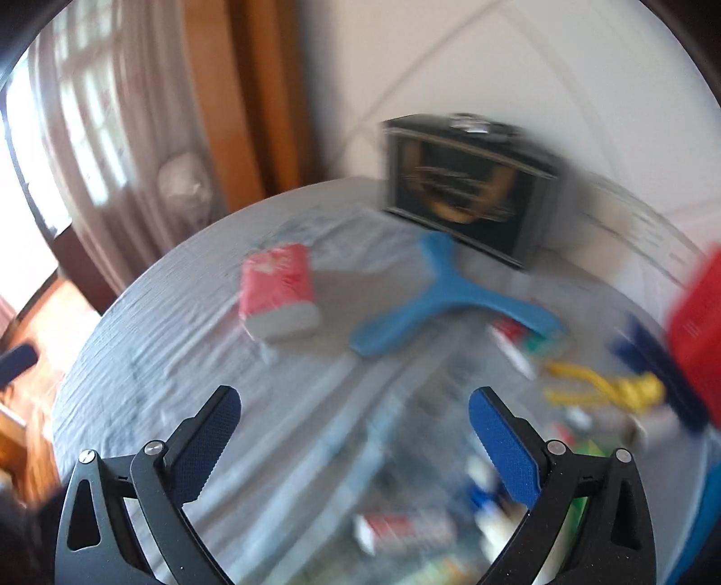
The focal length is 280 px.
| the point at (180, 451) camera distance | 61 millimetres |
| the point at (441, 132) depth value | 324 millimetres |
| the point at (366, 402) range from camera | 277 millimetres |
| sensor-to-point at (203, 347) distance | 338 millimetres |
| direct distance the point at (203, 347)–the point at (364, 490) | 273 millimetres |
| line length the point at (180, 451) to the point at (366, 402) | 232 millimetres |
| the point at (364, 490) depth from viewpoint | 218 millimetres |
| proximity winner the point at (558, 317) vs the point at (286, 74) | The point at (558, 317) |
